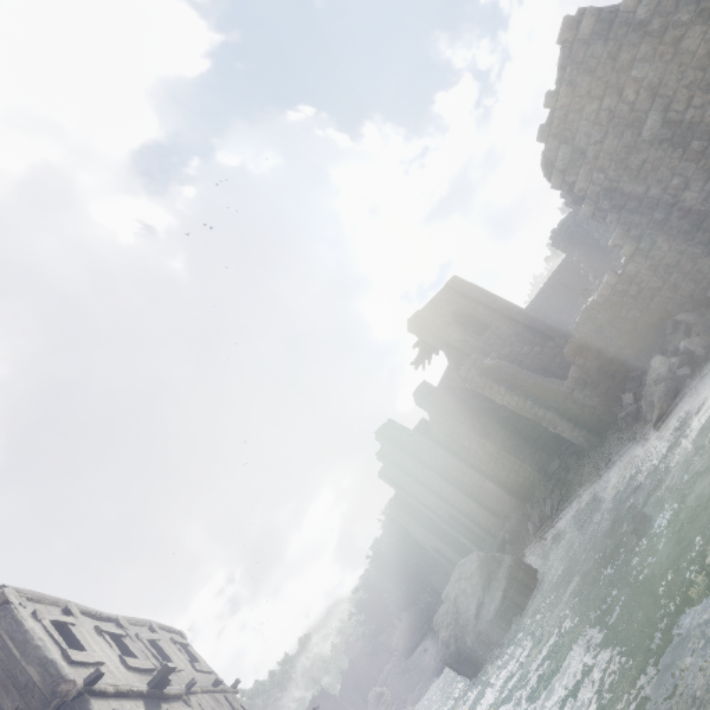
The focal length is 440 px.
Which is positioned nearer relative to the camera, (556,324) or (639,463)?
(639,463)

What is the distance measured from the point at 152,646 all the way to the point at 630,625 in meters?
12.9

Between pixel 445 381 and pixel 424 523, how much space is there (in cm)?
2518

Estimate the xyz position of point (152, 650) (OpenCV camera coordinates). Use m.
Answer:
(-5.62, 8.24, 12.72)

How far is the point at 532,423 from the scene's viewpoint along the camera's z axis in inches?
1051

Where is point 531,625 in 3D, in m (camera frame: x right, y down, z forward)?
(7.21, 10.99, 18.07)

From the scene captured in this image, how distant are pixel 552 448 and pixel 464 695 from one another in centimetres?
1346

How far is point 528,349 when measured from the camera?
2425 cm

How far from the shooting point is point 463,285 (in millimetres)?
33713

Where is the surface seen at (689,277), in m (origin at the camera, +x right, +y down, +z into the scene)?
(10.43, -2.43, 13.48)

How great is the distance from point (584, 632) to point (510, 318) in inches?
893

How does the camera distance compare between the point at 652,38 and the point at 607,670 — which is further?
the point at 652,38

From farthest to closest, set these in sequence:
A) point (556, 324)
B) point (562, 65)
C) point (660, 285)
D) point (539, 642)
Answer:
point (556, 324)
point (539, 642)
point (660, 285)
point (562, 65)

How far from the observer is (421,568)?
64569mm

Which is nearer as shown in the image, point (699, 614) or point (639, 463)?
point (699, 614)

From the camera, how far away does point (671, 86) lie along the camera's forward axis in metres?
11.0

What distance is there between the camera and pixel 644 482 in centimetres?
1346

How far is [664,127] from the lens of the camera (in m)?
11.6

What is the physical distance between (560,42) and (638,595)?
14156mm

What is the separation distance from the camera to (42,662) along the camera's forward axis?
27.2 feet

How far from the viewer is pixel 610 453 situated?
59.4 ft

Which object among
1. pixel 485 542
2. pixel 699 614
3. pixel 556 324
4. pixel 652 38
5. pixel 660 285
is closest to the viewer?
pixel 699 614

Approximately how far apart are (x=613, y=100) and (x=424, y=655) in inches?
2463
